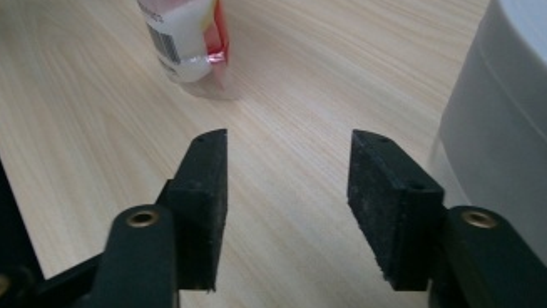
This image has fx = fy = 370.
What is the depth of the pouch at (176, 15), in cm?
19.0
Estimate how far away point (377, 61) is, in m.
0.229
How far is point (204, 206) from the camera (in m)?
0.072
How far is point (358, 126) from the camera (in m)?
0.202
